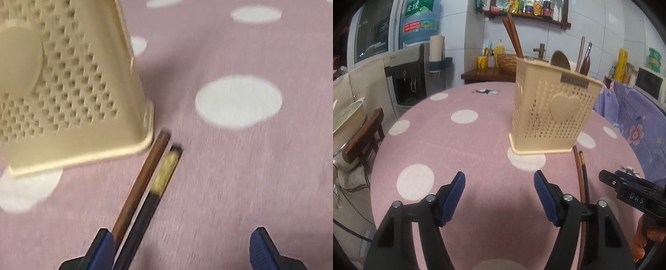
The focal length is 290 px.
Question: ok so the pink polka-dot tablecloth at (x=321, y=139) and the spot at (x=294, y=250), which one is further away from the camera in this shot
Answer: The pink polka-dot tablecloth at (x=321, y=139)

Question: So how far is the pink polka-dot tablecloth at (x=321, y=139) from the reddish-brown wooden chopstick at (x=144, y=181)?
Answer: Approximately 0.125 meters

Question: Find the depth of the spot at (x=162, y=80).
Answer: Approximately 0.276 meters

Question: How far is the reddish-brown wooden chopstick at (x=144, y=181) from where the picture was taken?
Answer: Approximately 0.185 meters

Question: How far back is the spot at (x=279, y=73) relative to the spot at (x=12, y=218), as seen by the camera?
Answer: Approximately 0.054 meters

Question: Guess how far the spot at (x=127, y=49) is from the lens.
Answer: Approximately 0.189 meters

Question: Estimate the distance from the camera to the spot at (x=101, y=183).
Answer: Approximately 0.196 meters

Question: the depth at the spot at (x=310, y=67)?
Answer: Approximately 0.244 meters

